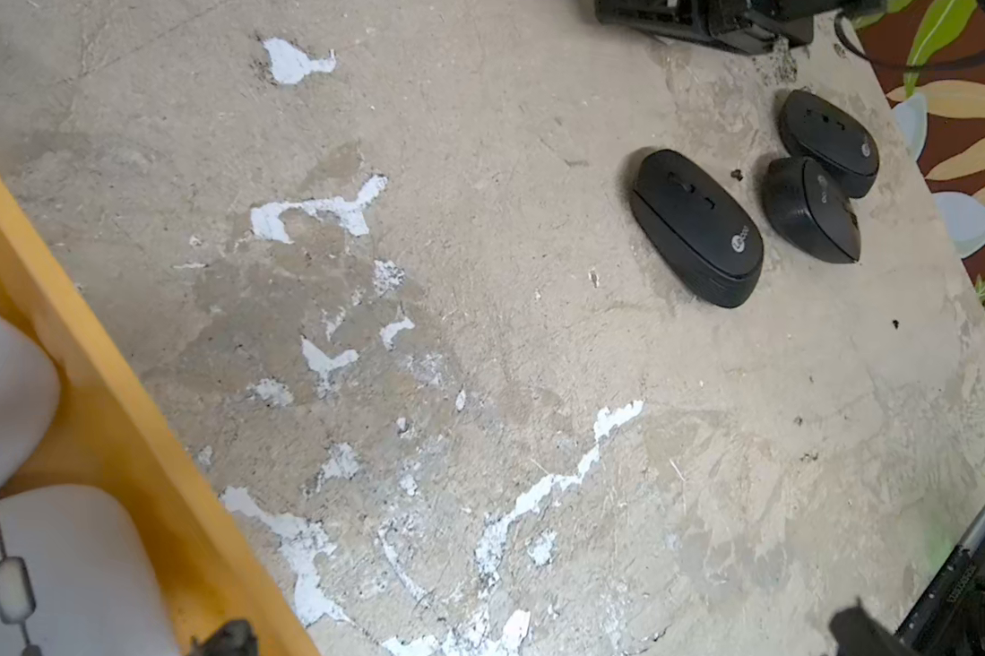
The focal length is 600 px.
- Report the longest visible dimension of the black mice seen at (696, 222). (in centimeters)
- approximately 9.2 cm
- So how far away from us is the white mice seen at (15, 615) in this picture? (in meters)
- approximately 0.150 m
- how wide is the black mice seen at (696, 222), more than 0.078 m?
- no
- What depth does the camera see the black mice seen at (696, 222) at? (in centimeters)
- approximately 33.7 cm
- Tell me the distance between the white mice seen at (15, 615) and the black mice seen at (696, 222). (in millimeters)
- approximately 307 mm
